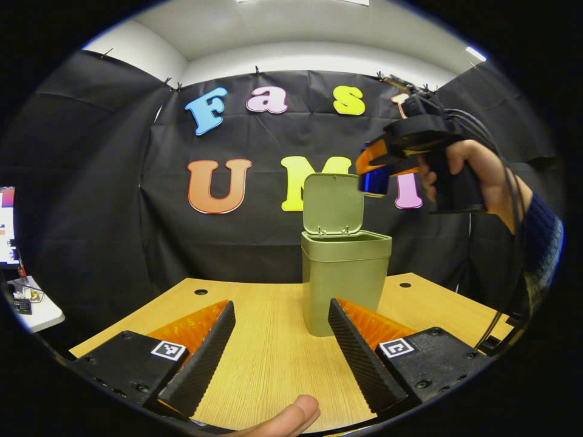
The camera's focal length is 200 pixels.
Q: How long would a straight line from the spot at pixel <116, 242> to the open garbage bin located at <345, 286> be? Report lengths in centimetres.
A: 83.3
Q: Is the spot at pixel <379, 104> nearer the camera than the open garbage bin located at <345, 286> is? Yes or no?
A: No.
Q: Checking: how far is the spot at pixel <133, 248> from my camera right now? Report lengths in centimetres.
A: 62.2
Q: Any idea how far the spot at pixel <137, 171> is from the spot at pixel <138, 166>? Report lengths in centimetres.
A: 2.8
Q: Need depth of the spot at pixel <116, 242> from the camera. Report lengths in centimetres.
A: 54.2
